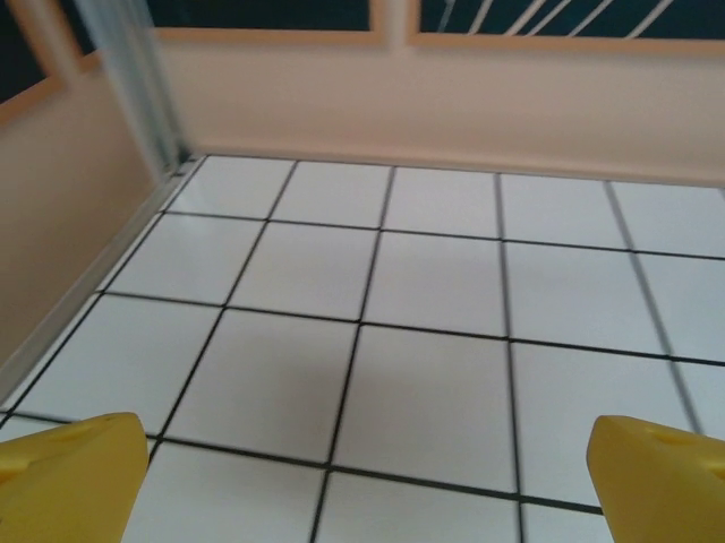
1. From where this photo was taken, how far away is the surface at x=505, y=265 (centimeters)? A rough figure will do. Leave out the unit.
34
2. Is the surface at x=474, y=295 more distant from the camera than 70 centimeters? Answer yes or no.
no
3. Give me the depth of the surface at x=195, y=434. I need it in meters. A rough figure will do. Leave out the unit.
0.26
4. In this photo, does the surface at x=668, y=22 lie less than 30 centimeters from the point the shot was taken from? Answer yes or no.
no
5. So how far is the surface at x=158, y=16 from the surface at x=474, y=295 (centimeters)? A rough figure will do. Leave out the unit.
39
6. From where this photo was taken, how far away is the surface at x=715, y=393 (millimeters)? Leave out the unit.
263
